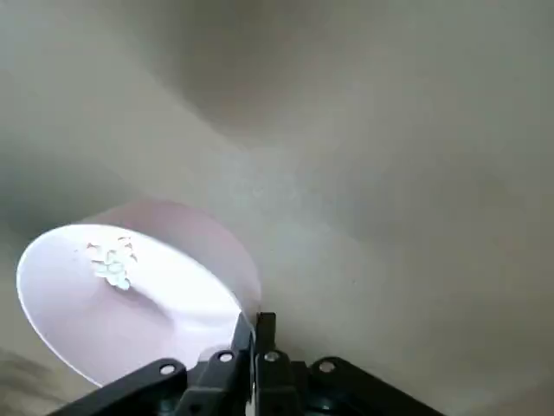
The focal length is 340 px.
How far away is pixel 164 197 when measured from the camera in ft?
1.055

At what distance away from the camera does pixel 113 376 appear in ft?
0.560

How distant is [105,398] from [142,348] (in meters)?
0.103

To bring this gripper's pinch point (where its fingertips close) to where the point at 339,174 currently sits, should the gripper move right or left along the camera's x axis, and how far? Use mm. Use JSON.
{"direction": "right", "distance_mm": 63}

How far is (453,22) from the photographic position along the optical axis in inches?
9.03

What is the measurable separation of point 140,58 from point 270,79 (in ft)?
0.331

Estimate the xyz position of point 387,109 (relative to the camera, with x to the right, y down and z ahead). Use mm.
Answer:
(86, -79, 264)

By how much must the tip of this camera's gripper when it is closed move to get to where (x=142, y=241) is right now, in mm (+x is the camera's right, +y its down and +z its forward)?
(-63, -38, 21)

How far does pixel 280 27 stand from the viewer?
23.8 centimetres

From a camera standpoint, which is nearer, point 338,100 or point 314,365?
point 314,365

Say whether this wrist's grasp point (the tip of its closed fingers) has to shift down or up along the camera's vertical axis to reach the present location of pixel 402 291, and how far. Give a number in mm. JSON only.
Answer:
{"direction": "down", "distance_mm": 36}

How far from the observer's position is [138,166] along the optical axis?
307 mm

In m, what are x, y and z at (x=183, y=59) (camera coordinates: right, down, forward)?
(-0.073, -0.114, 0.254)

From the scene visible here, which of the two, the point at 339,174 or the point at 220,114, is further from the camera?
the point at 339,174

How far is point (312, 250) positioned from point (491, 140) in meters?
0.185

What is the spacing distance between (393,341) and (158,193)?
1.078 ft

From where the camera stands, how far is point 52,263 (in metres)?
0.148

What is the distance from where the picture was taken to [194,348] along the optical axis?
0.631 ft

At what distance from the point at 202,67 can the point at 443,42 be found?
0.580ft

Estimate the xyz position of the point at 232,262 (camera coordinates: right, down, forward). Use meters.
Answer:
(-0.019, 0.022, 0.141)

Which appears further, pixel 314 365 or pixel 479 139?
pixel 479 139

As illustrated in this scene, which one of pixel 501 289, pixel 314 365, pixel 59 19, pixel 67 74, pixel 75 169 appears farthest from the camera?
pixel 501 289

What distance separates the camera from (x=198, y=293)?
19.1 centimetres

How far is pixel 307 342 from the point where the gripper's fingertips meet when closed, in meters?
0.298

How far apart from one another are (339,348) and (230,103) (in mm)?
330

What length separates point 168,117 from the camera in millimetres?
279

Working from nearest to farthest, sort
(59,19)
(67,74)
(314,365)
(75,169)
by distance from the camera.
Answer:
(314,365) < (59,19) < (67,74) < (75,169)
